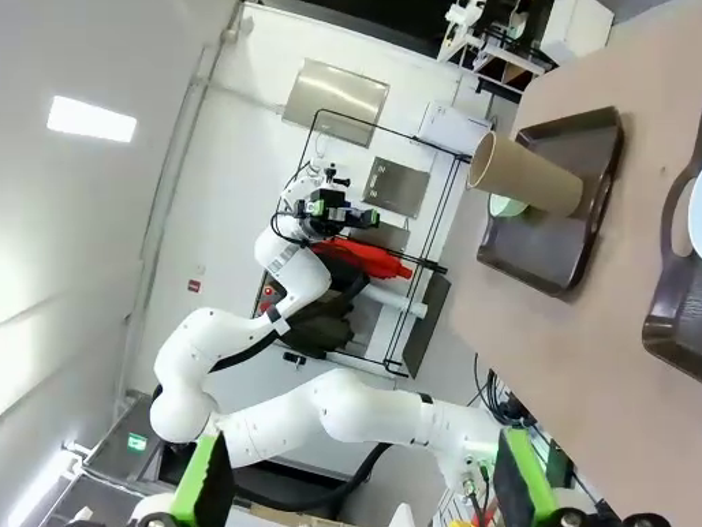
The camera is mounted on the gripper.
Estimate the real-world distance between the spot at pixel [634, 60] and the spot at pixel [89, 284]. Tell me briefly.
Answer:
That's roughly 126.4 in.
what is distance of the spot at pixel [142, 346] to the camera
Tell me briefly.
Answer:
Maybe 171.3 in.
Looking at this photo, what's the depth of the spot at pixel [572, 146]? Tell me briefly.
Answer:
Somewhere near 29.8 in.
